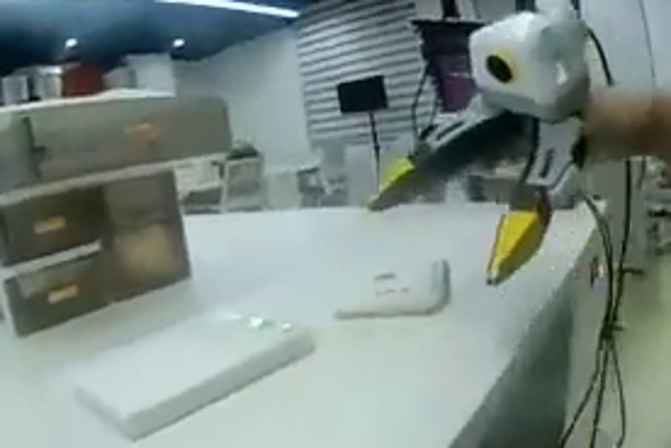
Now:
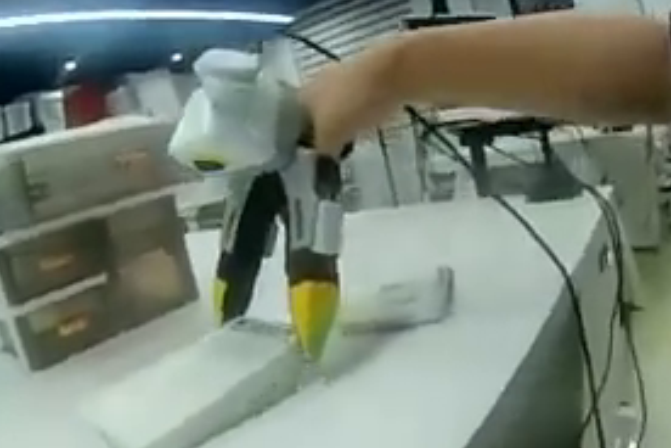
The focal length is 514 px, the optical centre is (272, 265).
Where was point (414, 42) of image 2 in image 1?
moved
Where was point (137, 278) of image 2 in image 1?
[131, 250]
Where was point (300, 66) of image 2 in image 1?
[302, 61]
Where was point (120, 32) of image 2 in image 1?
[125, 13]
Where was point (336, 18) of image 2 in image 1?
[343, 16]
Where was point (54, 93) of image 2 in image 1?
[53, 69]
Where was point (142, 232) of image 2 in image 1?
[137, 207]
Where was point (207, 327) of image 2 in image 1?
[199, 305]
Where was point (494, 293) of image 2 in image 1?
[488, 291]
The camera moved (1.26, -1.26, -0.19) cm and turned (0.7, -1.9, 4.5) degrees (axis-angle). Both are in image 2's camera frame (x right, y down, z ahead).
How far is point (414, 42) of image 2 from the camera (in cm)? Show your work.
Match in image 1: it moved, so can't triangulate
Depth ≈ 32.0 cm
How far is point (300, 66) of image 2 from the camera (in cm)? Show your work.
Match in image 1: (302, 61)
Lens distortion: too large to triangulate
Depth ≈ 567.3 cm
